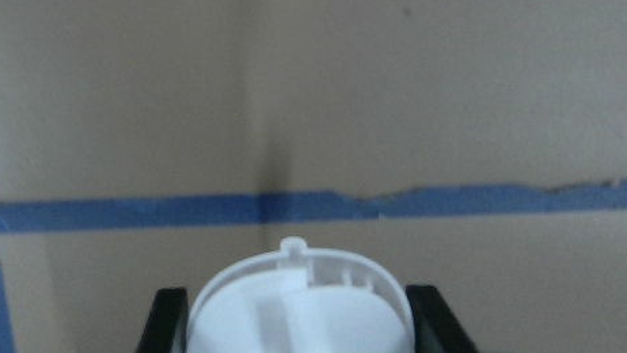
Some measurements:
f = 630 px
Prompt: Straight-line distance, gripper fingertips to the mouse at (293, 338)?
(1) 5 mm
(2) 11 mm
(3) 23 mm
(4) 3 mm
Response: (3) 23 mm

